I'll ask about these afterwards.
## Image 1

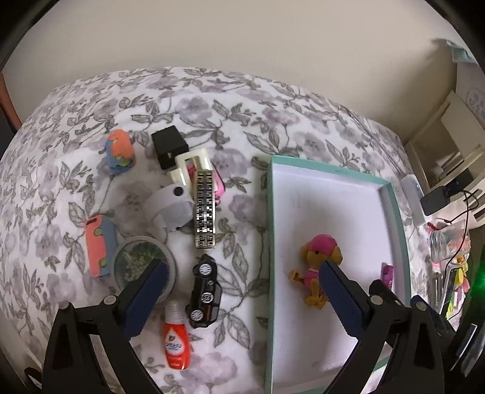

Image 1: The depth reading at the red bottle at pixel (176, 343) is 5.3 in.
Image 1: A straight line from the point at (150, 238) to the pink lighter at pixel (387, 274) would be 12.3 in long.
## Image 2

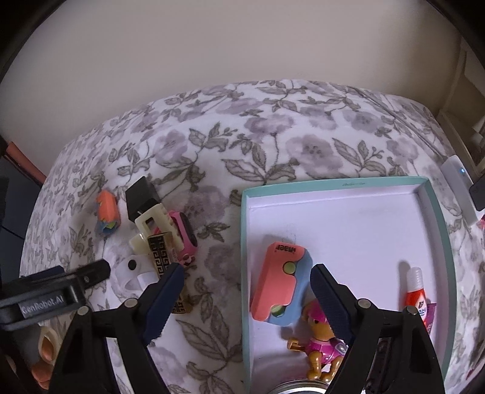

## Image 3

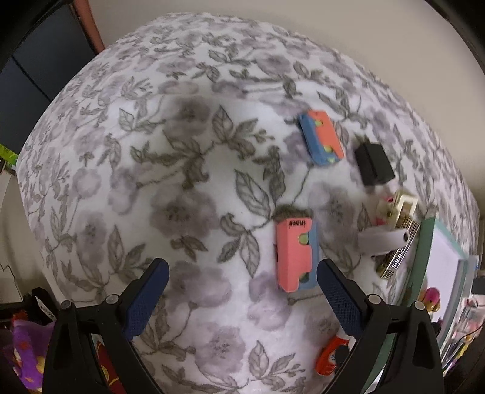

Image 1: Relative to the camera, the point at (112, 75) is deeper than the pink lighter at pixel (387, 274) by 5.2 in.
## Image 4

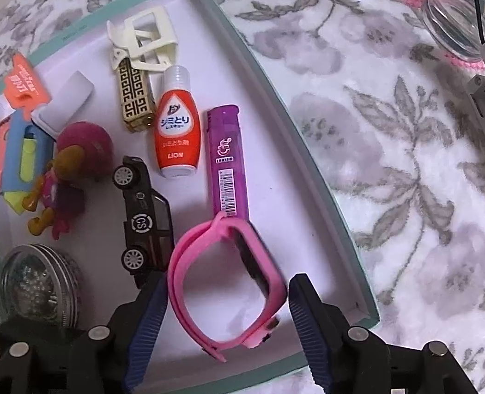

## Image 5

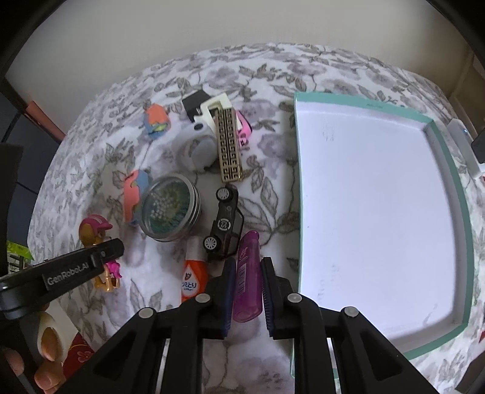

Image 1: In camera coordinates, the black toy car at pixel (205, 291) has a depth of 6.0 in.
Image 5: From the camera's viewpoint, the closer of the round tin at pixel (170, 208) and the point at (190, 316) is the point at (190, 316).
